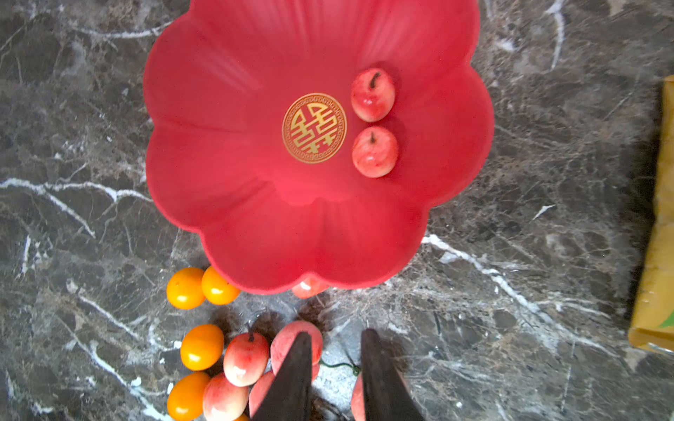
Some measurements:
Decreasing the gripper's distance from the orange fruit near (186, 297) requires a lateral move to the left.
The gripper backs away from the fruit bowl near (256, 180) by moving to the right.
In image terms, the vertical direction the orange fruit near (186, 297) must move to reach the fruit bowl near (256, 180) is up.
